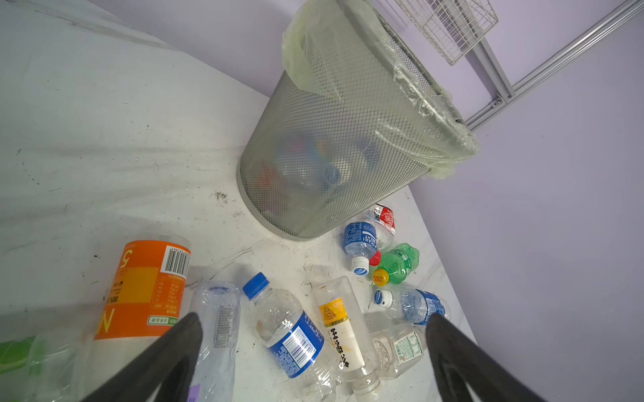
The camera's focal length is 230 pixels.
Is the orange-label bottle at (146, 292) outside the sphere of radius 9 cm centered on the gripper fingertips?
yes
Is the green bottle at (399, 261) farther from the camera or closer to it than the orange-label bottle at (146, 292)?
farther
Using the orange-label bottle at (146, 292) as the anchor, say whether the green bottle at (399, 261) is right or left of it in the image.
right
